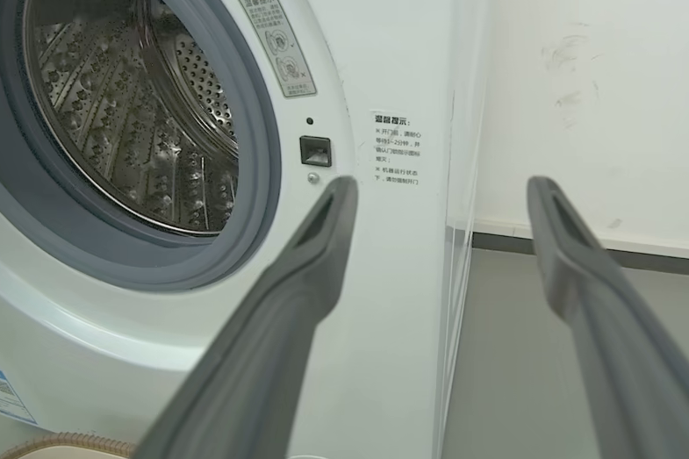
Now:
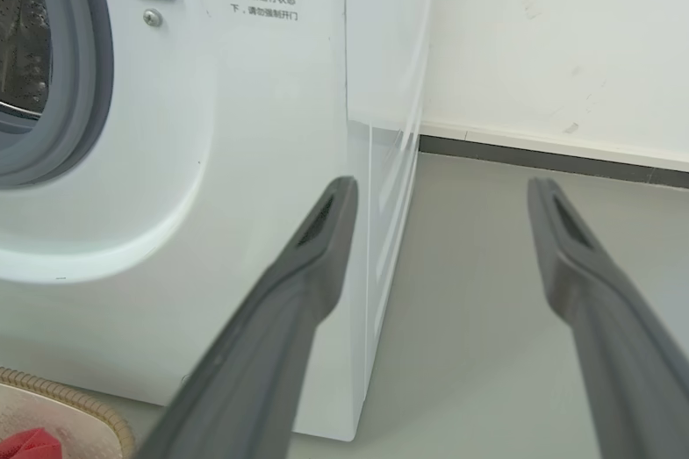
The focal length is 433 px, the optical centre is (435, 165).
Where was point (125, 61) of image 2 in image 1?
[287, 204]
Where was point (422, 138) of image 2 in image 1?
[475, 235]
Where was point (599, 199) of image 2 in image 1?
[648, 292]
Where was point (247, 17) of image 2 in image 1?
[384, 182]
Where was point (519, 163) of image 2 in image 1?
hidden
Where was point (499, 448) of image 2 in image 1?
out of view
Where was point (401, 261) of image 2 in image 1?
[460, 354]
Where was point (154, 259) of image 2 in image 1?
hidden
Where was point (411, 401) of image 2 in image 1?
out of view
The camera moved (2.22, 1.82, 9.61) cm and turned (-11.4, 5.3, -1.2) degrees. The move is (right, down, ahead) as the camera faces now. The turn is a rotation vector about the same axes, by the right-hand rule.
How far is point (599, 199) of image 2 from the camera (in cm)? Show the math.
In image 1: (648, 292)
Lens distortion: small
With the camera's turn undone = (648, 292) rotated by (11.4, -5.3, 1.2) degrees = (592, 203)
Disparity in x = 592 - 599 = -7 px, too small to triangulate
Estimated depth: about 88.0 cm
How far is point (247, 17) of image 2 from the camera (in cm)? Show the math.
In image 1: (384, 182)
Lens distortion: small
With the camera's turn undone = (384, 182) rotated by (11.4, -5.3, 1.2) degrees = (342, 93)
Disparity in x = 342 - 247 = 95 px
Pixels from centre = 342 - 435 = -93 px
Depth = (focal length * move right - pixels from centre * move ahead) / disparity = (433 * 2.22 - (-93) * 9.61) / 95 = (961.26 - (-893.73)) / 95 = 1854.99 / 95 = 19.5 cm
